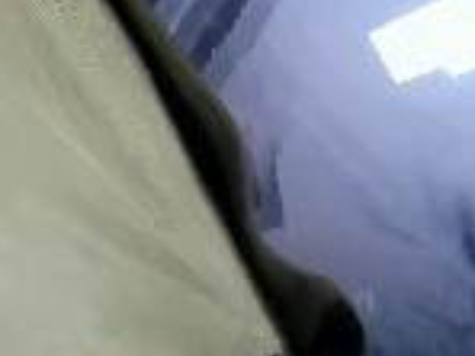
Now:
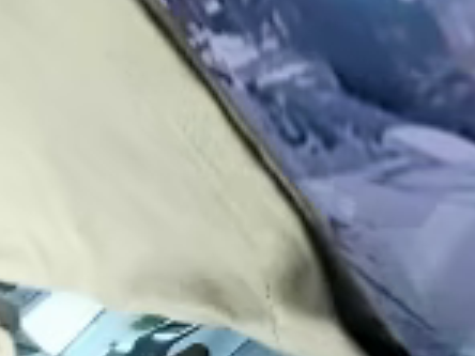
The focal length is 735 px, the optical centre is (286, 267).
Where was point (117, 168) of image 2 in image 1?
[55, 247]
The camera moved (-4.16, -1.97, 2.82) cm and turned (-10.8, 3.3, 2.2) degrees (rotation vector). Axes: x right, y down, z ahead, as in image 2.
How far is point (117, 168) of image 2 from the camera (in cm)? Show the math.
In image 1: (55, 247)
Lens distortion: small
With the camera's turn undone = (55, 247) rotated by (10.8, -3.3, -2.2) degrees = (-2, 114)
Parallax in x = -2 - 117 = -119 px
Pixels from centre = -2 - 286 = -288 px
Depth = (focal length * move right - pixels from centre * move ahead) / parallax = (735 * (-4.16) - (-288) * 2.82) / (-119) = (-3057.6 - (-812.16)) / (-119) = -2245.44 / (-119) = 18.9 cm
